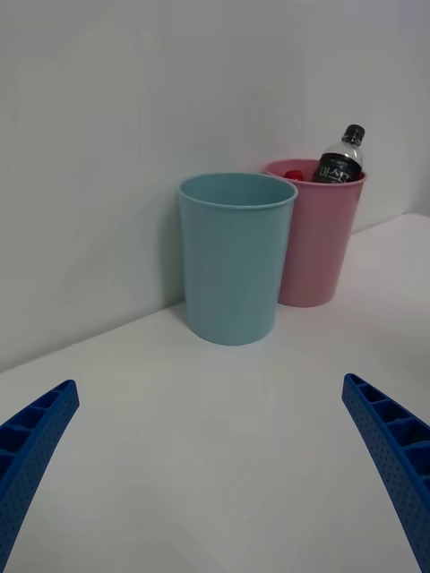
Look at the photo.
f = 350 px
<question>If you measured straight from the pink bin at (315, 246) to the counter at (216, 448) with a ruler, what would you get?
A) 66.8 centimetres
B) 33.6 centimetres
C) 132.9 centimetres
D) 264.3 centimetres</question>
<answer>B</answer>
<question>Can you see whether the spot at pixel (377, 493) or the counter at (216, 448) is farther from the camera?
A) the spot at pixel (377, 493)
B) the counter at (216, 448)</question>
<answer>B</answer>
<question>distance from the spot at pixel (76, 59) to the spot at pixel (47, 116)?
A) 3.6 centimetres
B) 7.0 centimetres</question>
<answer>B</answer>
<question>Compute the depth of the pink bin at (315, 246) in camera coordinates.
A) 20.2 centimetres
B) 55.8 centimetres
C) 33.6 centimetres
D) 92.8 centimetres</question>
<answer>B</answer>
<question>Work out how far the spot at pixel (76, 59) is from the camera's viewpoint.
A) 38.5 centimetres
B) 354.2 centimetres
C) 80.7 centimetres
D) 169.1 centimetres</question>
<answer>A</answer>
